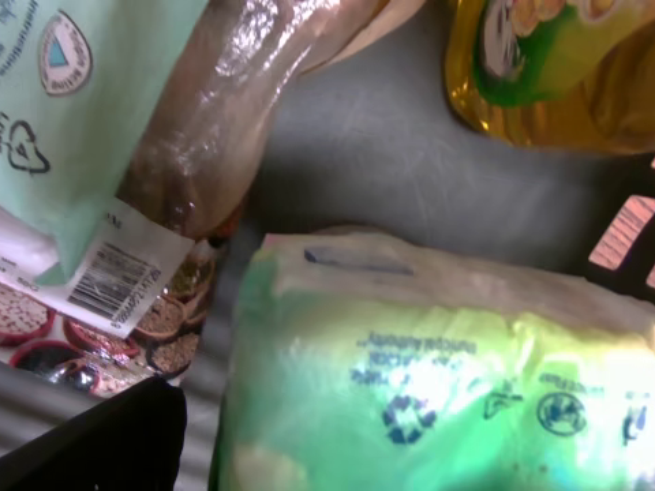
Which side of the gripper, from the camera's view, would a correct description put the yellow bottle at column 602, row 75 on, left or right? Return JSON. -> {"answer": "right"}
If the yellow bottle at column 602, row 75 were moved to the opposite side of the gripper, would it then be to the left of the gripper from the camera's view? Return JSON. -> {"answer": "yes"}
Which direction, left or right, would the teal packet at column 52, row 67 travel in this view if relocated farther from the gripper on the same side? Return JSON. -> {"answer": "left"}
If a printed copy of the photo were rotated by 180 degrees once, where would the teal packet at column 52, row 67 be, right or left? Return JSON. -> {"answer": "right"}
